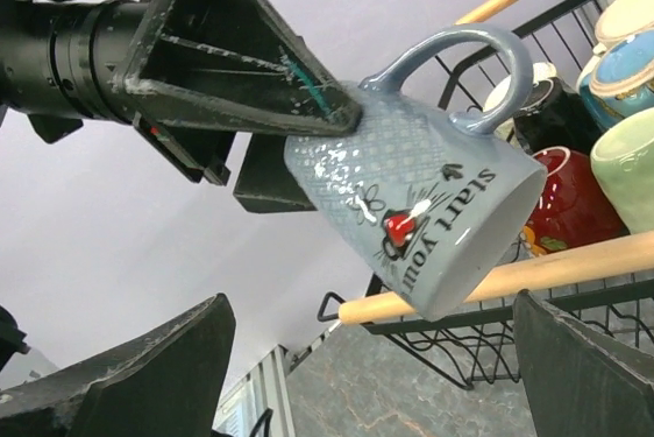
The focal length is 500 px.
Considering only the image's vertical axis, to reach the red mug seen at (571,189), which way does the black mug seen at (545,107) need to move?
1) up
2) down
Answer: 2
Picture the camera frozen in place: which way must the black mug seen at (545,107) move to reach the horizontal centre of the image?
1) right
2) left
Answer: 2
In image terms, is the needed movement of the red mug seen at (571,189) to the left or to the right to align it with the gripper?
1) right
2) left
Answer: 2
